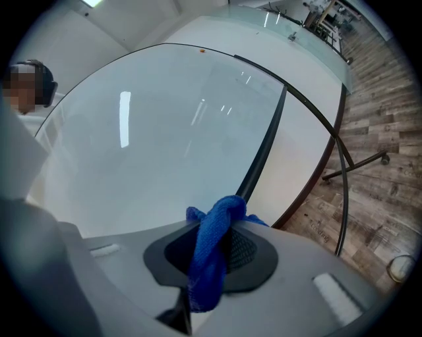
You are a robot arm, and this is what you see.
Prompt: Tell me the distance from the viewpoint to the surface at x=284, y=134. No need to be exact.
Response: 70 centimetres

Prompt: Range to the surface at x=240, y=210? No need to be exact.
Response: 9 centimetres

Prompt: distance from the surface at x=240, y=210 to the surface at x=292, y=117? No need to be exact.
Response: 102 centimetres

